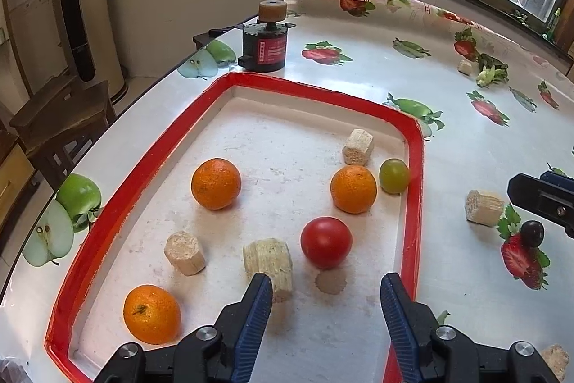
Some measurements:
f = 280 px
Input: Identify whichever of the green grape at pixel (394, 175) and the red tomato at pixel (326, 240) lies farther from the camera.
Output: green grape
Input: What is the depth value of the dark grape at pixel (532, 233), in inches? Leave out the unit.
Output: 8
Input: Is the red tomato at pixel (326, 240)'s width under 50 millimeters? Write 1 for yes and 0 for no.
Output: 1
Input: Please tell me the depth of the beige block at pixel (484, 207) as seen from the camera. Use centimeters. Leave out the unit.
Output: 21
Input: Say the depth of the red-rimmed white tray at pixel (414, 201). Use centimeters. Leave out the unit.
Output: 20
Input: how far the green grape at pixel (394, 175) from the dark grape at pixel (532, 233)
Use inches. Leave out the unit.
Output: 6
